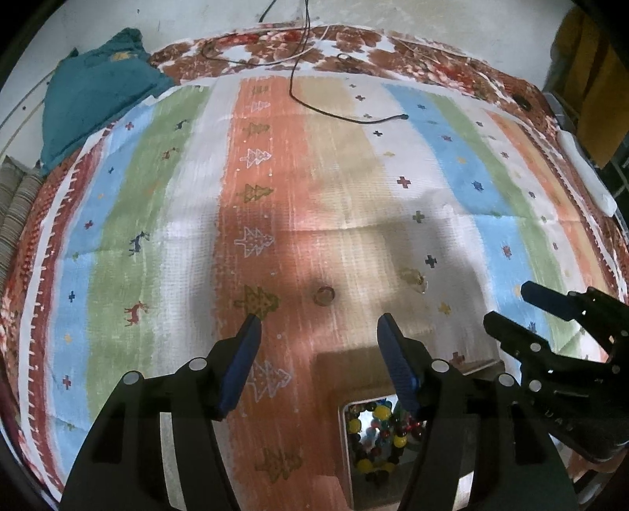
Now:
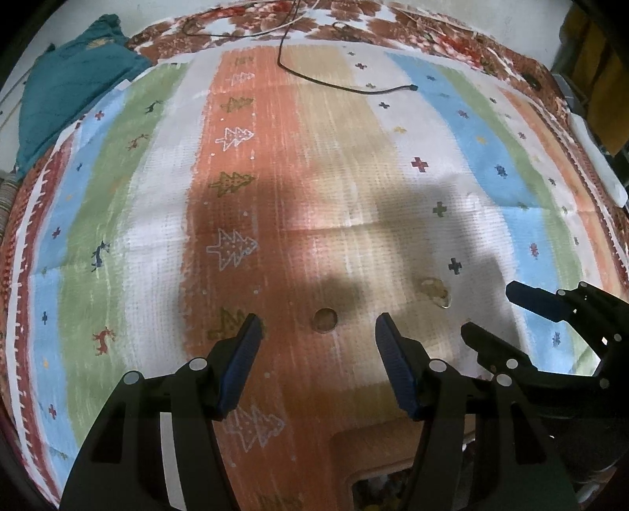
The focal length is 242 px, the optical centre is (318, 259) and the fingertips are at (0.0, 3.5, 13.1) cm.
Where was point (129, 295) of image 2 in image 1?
[165, 275]
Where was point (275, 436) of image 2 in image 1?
[282, 388]
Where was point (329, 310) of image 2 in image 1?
[328, 288]
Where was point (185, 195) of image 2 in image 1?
[217, 200]
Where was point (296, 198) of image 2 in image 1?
[304, 206]
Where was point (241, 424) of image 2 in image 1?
[255, 376]
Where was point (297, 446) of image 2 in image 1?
[299, 399]
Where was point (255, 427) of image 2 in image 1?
[266, 379]
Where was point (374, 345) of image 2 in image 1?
[364, 319]
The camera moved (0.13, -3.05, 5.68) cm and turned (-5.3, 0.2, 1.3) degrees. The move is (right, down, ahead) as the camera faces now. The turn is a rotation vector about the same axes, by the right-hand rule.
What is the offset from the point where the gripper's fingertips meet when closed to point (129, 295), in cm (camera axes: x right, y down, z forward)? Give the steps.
In image 1: (165, 275)
Lens distortion: too large to triangulate
Depth ≈ 15.6 cm
Right of the camera ≈ -15.9 cm
Down from the camera ≈ 3.0 cm
From the fingertips = (right, down, depth) − fingertips = (-15.9, 3.0, 15.6) − (0.0, 3.5, 13.1) = (-15.9, -0.5, 2.5) cm
Would closing now pinch that exact spot? no
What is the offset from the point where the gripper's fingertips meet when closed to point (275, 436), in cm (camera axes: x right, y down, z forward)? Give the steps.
In image 1: (282, 388)
Lens distortion: too large to triangulate
Depth ≈ 13.2 cm
Right of the camera ≈ -3.0 cm
Down from the camera ≈ 12.2 cm
From the fingertips = (right, down, depth) − fingertips = (-3.0, 12.2, 13.2) − (0.0, 3.5, 13.1) = (-3.0, 8.7, 0.1) cm
Would closing now pinch that exact spot? no
